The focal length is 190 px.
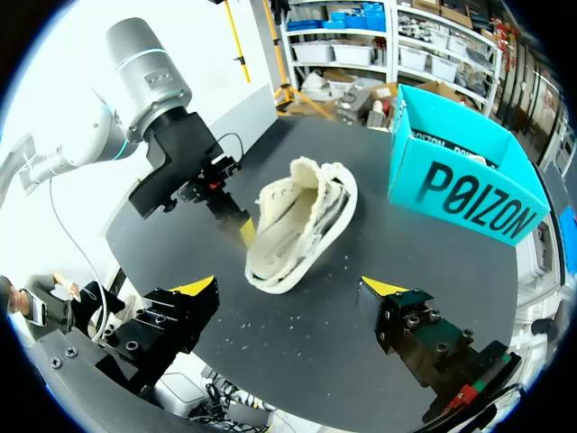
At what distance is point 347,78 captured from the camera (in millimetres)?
1844

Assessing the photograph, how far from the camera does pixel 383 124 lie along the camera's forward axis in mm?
1471

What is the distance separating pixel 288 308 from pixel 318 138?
0.426 meters

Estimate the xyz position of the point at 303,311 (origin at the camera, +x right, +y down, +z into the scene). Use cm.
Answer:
(2.2, 14.7, 25.9)

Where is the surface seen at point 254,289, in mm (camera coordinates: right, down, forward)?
(-55, 123, 291)

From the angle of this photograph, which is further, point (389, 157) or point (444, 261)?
point (389, 157)

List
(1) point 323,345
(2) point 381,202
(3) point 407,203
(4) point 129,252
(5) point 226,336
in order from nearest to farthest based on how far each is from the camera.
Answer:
1. (1) point 323,345
2. (5) point 226,336
3. (3) point 407,203
4. (2) point 381,202
5. (4) point 129,252

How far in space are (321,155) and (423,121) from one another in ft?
1.040

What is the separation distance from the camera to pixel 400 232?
300 millimetres

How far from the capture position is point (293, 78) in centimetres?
195.3

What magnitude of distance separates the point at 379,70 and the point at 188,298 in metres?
2.263

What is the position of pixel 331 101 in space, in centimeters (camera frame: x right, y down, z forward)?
(49.0, -128.7, 187.9)

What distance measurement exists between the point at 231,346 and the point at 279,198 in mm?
251

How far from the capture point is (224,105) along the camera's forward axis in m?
0.430

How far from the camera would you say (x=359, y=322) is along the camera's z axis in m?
0.233

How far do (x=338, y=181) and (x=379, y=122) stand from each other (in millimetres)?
1568

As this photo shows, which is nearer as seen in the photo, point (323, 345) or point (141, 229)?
point (323, 345)

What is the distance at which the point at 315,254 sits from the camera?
0.924ft

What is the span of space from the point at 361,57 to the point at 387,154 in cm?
177.4

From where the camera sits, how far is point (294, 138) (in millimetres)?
510

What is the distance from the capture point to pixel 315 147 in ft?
1.544

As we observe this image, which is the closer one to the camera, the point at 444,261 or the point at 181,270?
the point at 444,261

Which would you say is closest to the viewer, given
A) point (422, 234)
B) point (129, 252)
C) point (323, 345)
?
point (323, 345)
